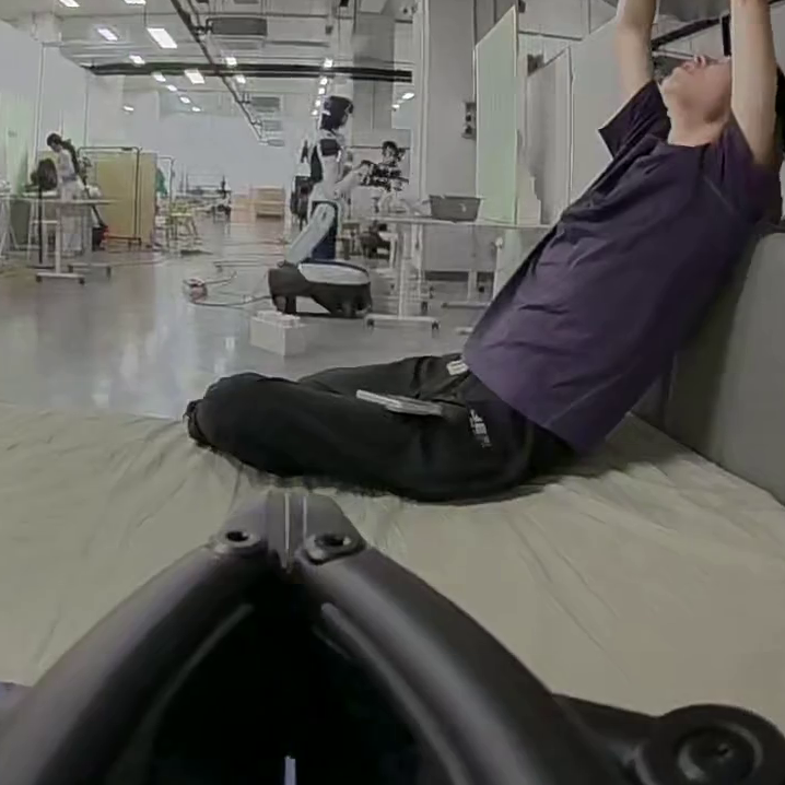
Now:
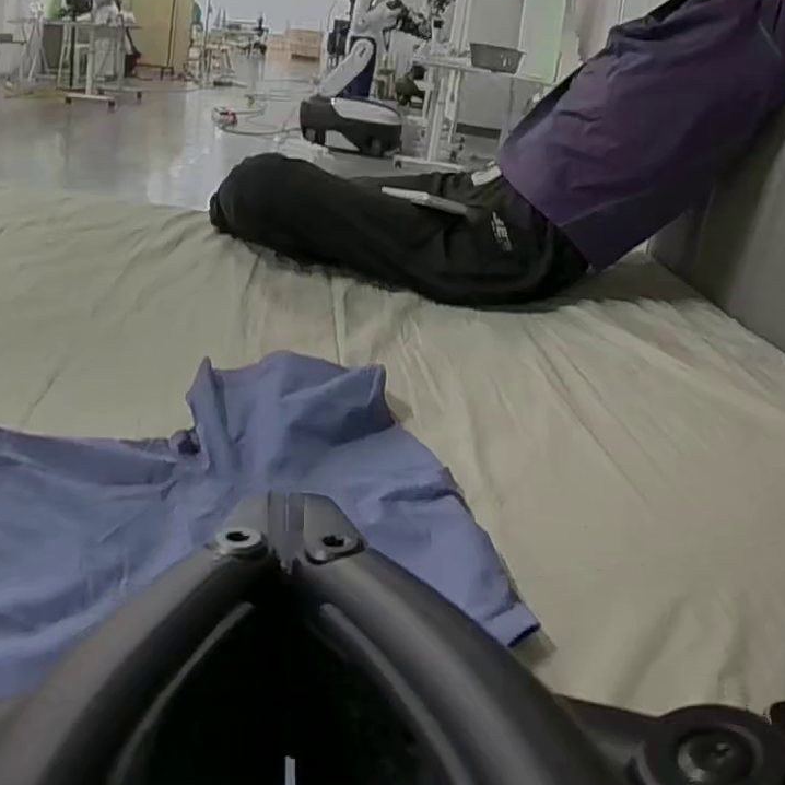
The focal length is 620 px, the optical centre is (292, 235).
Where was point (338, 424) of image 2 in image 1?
hidden
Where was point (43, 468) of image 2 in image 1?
hidden
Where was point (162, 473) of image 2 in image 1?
hidden
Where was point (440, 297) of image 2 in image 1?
[421, 497]
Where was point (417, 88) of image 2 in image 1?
[381, 239]
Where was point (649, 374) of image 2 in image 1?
[632, 546]
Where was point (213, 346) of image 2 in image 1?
hidden
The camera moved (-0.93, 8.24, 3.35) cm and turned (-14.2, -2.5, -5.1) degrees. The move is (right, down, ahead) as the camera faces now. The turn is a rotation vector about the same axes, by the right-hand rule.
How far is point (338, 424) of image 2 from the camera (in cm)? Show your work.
Same point in image 1: hidden, so can't triangulate
Depth ≈ 47.1 cm
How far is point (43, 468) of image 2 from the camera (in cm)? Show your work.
Same point in image 1: hidden, so can't triangulate
Depth ≈ 39.3 cm
